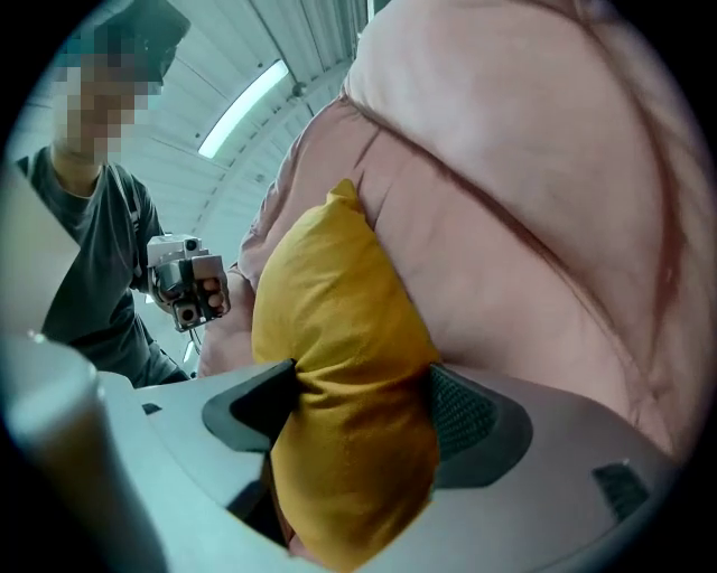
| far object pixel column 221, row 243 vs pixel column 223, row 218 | Pixel column 221, row 243 |
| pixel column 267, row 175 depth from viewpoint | 8 feet |
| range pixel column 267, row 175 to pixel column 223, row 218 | 4 feet |
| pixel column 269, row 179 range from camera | 9 feet |
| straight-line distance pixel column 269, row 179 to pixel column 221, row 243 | 5 feet |
